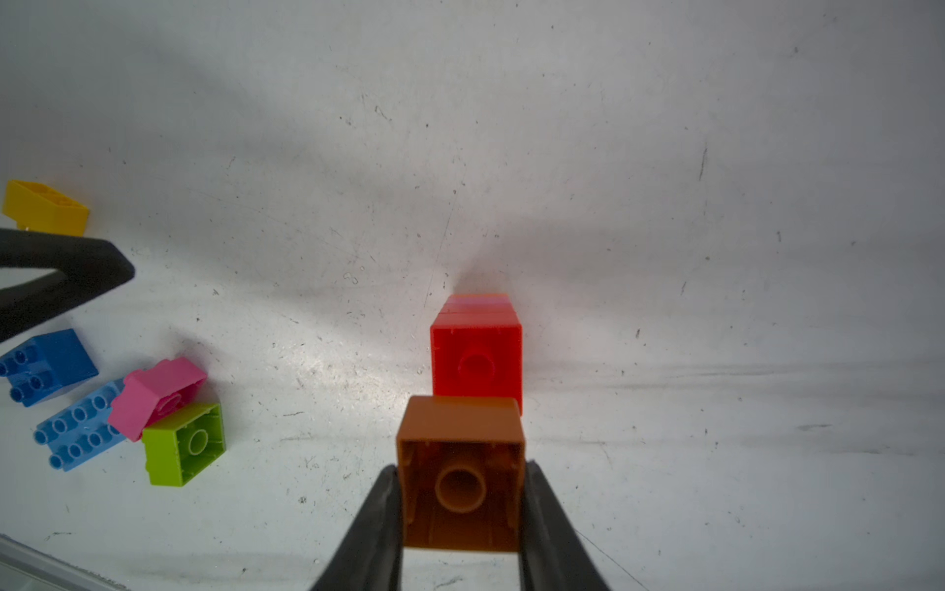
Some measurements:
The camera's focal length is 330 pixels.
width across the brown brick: 0.03 m
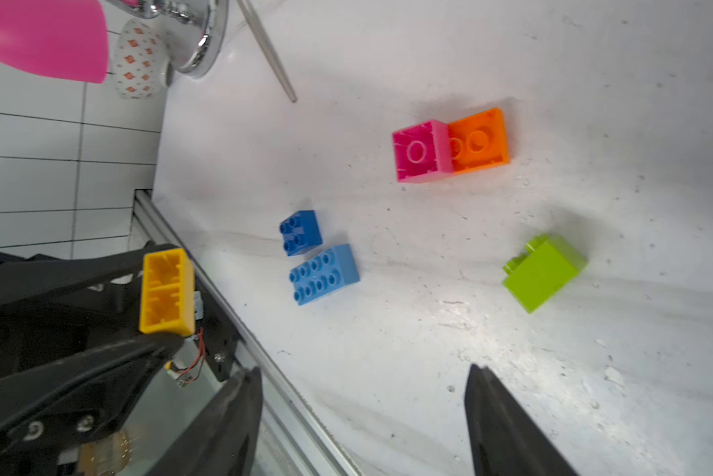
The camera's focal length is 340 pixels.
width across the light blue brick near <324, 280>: 0.03 m
